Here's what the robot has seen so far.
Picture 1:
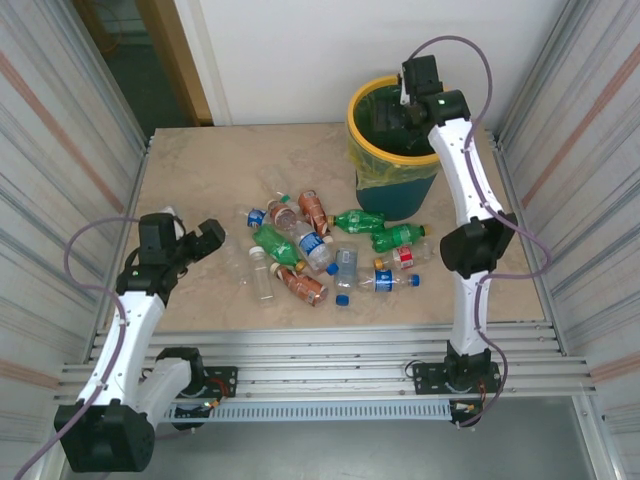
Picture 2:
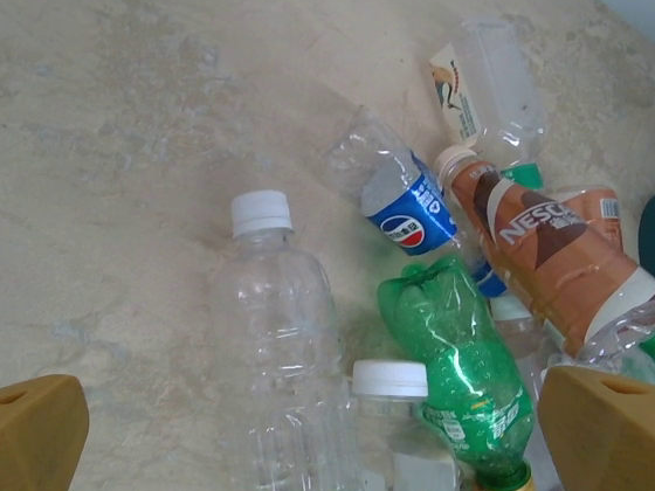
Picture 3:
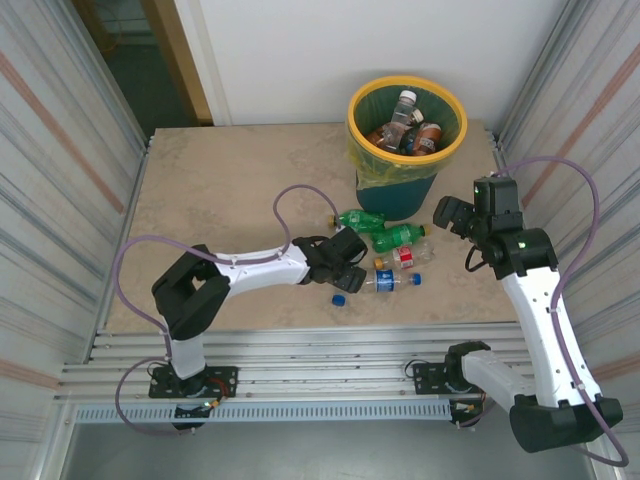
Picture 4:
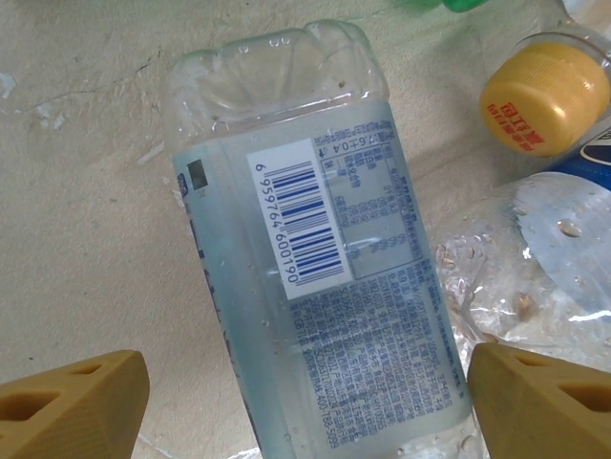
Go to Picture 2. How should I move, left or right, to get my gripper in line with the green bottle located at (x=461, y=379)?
Right.
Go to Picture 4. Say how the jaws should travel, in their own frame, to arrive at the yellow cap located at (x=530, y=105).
0.061 m to the right, 0.058 m up, 0.035 m forward.
